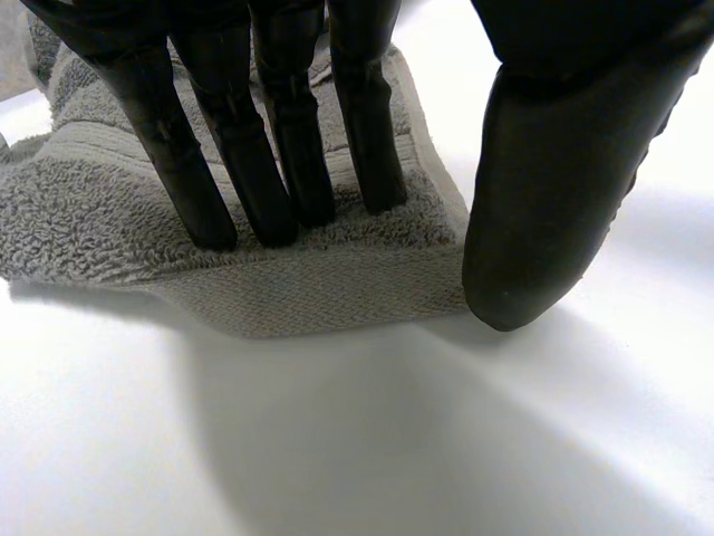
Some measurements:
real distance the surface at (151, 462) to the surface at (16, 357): 7.4 cm
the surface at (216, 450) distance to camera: 12.6 cm
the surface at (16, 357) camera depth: 15.6 cm
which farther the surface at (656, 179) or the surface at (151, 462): the surface at (656, 179)
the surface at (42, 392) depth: 14.6 cm
